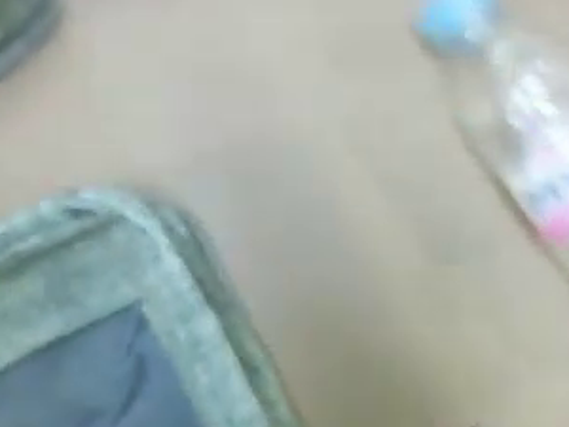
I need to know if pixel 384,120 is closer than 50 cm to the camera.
Yep
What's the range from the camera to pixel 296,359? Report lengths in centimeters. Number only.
27.7
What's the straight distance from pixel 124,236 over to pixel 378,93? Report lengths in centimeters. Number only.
11.8
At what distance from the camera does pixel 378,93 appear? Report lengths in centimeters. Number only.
28.3
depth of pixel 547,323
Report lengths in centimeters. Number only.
27.9
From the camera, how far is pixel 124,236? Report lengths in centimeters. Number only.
26.4
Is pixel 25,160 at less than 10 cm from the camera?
Nope
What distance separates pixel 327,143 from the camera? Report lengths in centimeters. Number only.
28.2
